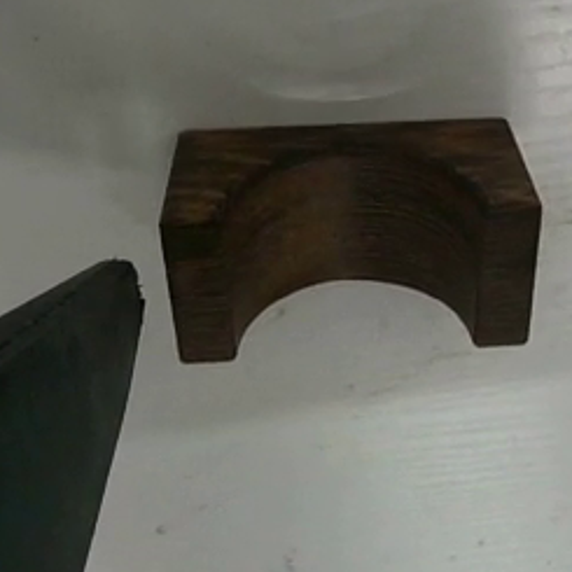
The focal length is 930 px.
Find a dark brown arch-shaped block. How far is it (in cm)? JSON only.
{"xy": [423, 206], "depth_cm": 15.4}
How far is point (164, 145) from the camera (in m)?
0.17
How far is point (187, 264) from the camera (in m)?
0.14
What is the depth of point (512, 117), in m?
0.17
